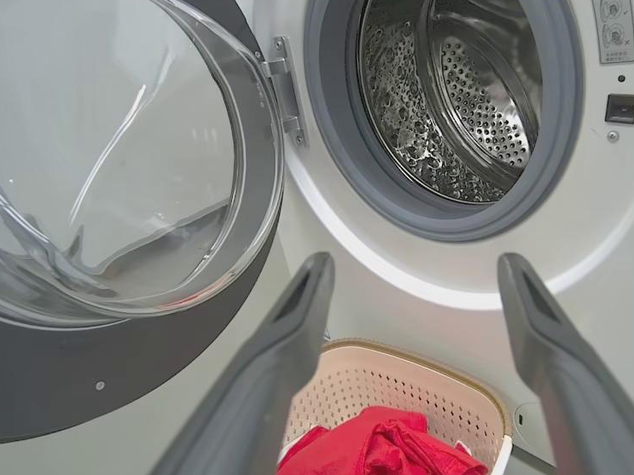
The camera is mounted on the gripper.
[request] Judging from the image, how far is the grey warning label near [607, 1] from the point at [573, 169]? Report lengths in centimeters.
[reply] 12.0 cm
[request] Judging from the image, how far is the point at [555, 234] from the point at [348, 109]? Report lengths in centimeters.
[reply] 29.3 cm
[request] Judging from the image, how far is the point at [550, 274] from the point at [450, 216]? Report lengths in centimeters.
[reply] 12.4 cm
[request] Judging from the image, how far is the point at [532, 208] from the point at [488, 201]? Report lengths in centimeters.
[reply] 6.2 cm
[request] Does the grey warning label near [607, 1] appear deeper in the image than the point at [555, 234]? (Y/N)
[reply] N
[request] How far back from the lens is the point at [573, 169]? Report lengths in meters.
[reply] 0.311 m
